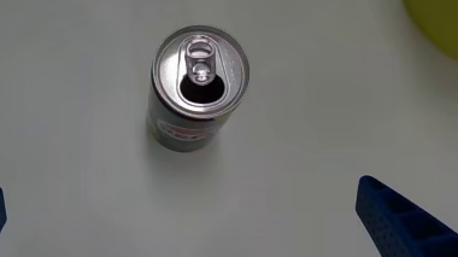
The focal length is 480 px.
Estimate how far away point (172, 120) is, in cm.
25.1
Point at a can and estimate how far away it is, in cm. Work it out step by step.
Pixel: (194, 83)
Endpoints: (153, 61), (230, 112)
Apparent size = sqrt((230 - 153)^2 + (112 - 61)^2) = 92 px
Real size ≈ 4.7 cm
Distance = focal length * real size / apparent size = 480 * 4.7 / 92 = 24.5 cm
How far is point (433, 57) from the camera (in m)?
0.374
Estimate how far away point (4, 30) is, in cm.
33.8
